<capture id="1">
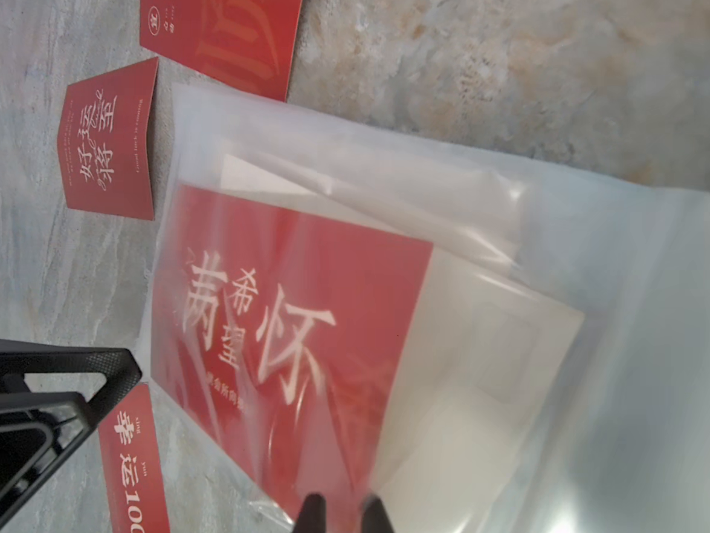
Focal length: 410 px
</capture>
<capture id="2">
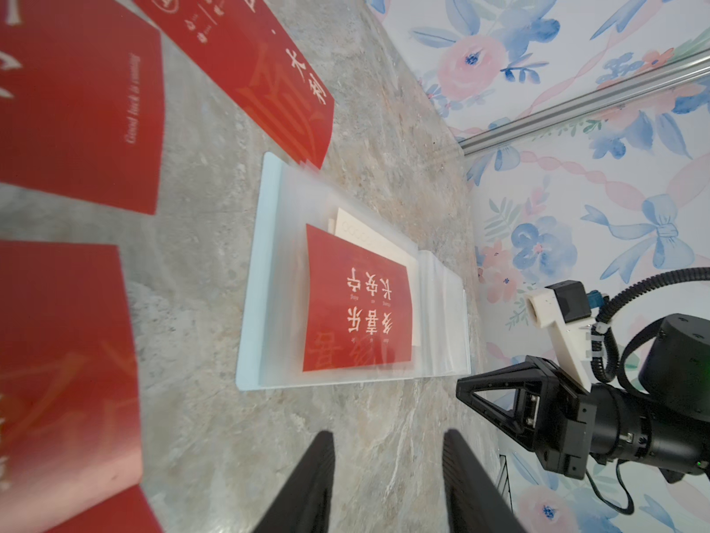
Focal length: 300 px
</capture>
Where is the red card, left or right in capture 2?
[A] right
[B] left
B
